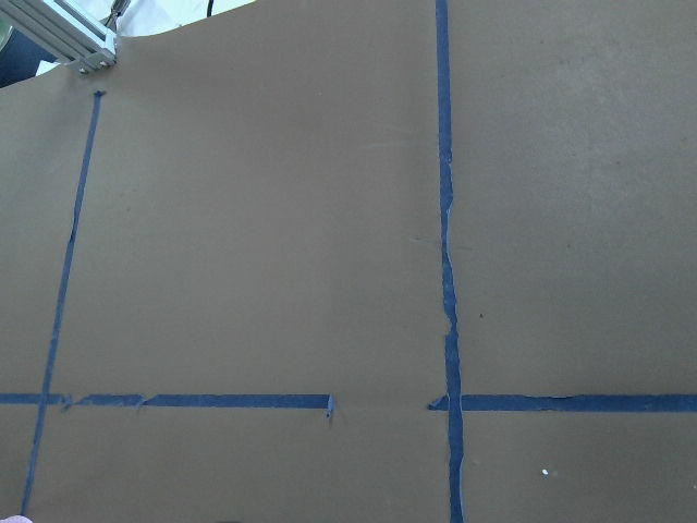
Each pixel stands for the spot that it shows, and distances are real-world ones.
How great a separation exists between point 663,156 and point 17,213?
644 millimetres

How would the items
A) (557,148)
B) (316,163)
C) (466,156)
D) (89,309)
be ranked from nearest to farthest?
(557,148), (466,156), (316,163), (89,309)

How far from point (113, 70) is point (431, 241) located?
44.4 centimetres

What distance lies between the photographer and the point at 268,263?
0.43 m

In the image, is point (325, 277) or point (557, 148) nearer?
point (557, 148)

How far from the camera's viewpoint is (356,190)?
0.41 metres

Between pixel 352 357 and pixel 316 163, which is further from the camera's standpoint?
pixel 316 163

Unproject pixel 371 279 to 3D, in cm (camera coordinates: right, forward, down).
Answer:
(1.7, 38.7, 1.5)

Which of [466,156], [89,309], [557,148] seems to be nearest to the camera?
[557,148]

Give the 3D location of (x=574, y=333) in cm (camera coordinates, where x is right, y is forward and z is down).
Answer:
(14.3, 32.1, 4.7)

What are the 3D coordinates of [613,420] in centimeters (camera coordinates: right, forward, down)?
(15.8, 30.0, 9.6)

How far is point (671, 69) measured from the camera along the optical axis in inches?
13.48

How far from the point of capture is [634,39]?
1.174 feet

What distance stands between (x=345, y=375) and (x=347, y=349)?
1.9cm

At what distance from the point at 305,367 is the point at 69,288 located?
0.949ft

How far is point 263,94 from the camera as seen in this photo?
19.04 inches

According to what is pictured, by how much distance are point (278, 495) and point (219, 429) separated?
0.236 ft

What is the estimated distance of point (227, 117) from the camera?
19.46 inches

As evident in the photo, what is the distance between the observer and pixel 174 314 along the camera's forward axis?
0.45 metres

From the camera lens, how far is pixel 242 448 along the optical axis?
0.39 m

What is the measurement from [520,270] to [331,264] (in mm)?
144

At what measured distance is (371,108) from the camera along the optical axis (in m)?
0.43

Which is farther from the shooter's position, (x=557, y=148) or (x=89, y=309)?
(x=89, y=309)
